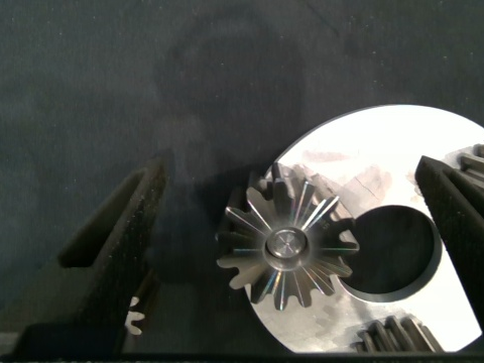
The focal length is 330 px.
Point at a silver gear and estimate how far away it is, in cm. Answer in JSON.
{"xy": [288, 242], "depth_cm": 11.6}
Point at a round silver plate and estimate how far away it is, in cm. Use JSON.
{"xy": [362, 150], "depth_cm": 14.3}
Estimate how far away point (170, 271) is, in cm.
16.2
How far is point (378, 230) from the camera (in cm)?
15.7
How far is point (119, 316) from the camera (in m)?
0.085
